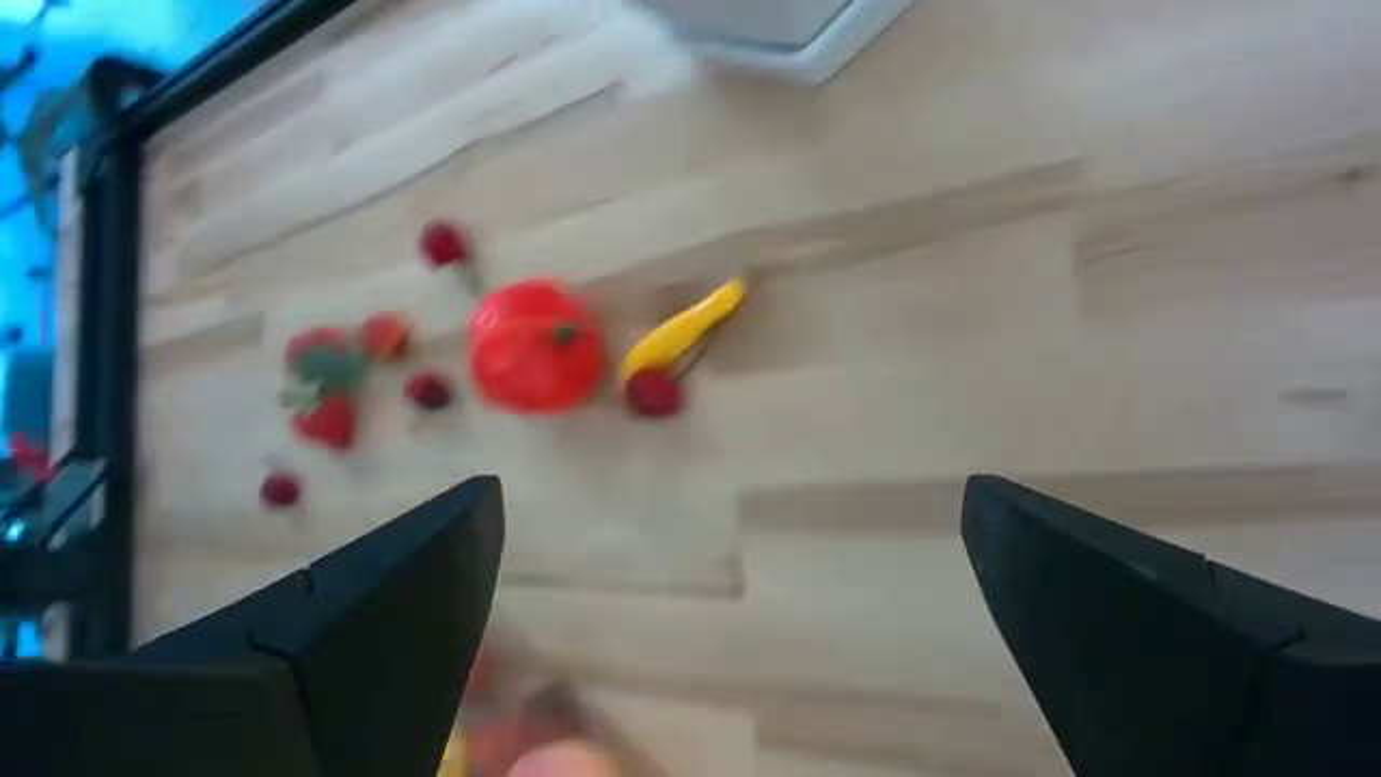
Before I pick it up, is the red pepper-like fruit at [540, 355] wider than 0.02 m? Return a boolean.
True
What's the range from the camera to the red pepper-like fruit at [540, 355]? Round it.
29 cm.
